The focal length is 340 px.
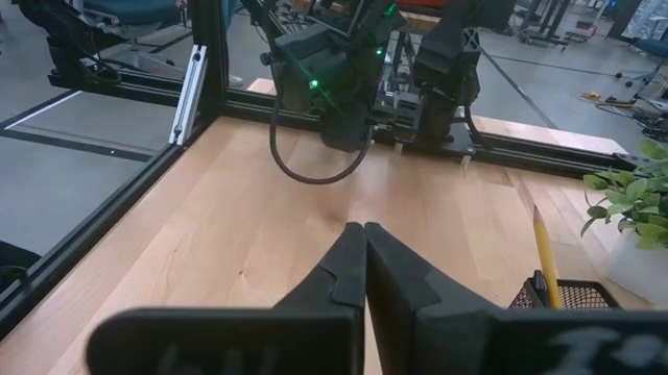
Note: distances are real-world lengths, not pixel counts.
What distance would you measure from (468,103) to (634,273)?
288 mm

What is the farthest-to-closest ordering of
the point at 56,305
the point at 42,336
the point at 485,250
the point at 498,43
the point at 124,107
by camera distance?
the point at 498,43
the point at 124,107
the point at 485,250
the point at 56,305
the point at 42,336

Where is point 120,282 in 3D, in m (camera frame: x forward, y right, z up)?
(0.288, -0.183, -0.083)

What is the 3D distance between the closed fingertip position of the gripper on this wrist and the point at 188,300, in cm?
23.2

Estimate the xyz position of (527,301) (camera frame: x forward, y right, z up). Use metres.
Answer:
(0.220, 0.127, -0.076)

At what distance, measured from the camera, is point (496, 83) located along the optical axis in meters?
3.486

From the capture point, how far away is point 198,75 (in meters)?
0.490

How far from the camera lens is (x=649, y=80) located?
3435 millimetres

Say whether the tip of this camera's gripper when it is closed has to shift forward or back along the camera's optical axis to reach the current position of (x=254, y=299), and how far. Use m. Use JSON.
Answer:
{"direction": "forward", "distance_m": 0.182}

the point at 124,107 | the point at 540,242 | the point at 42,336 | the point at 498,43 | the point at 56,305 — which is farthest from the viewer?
the point at 498,43

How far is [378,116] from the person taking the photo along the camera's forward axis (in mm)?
453

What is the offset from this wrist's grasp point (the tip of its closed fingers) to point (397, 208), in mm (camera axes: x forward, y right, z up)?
(309, 67, -9)

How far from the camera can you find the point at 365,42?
13.26 inches

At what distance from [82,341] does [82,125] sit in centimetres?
223.9

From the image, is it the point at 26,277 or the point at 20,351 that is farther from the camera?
the point at 26,277

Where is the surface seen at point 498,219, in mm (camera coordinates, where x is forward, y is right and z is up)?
(426, 207, -41)

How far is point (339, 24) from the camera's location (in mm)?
328

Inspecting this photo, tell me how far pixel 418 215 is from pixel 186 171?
0.965 feet

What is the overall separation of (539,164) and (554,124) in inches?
112.07

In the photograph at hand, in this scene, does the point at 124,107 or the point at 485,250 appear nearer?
the point at 485,250

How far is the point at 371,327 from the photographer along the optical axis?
0.282 m

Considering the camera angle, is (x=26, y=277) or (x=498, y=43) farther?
(x=498, y=43)

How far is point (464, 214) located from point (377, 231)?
366 mm

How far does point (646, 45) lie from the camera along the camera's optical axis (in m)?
3.742

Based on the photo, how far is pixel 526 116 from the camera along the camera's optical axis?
2903 millimetres

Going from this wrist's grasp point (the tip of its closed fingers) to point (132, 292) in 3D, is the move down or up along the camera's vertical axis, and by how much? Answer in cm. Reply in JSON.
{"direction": "down", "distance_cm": 7.0}

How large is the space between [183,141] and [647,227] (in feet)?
1.722
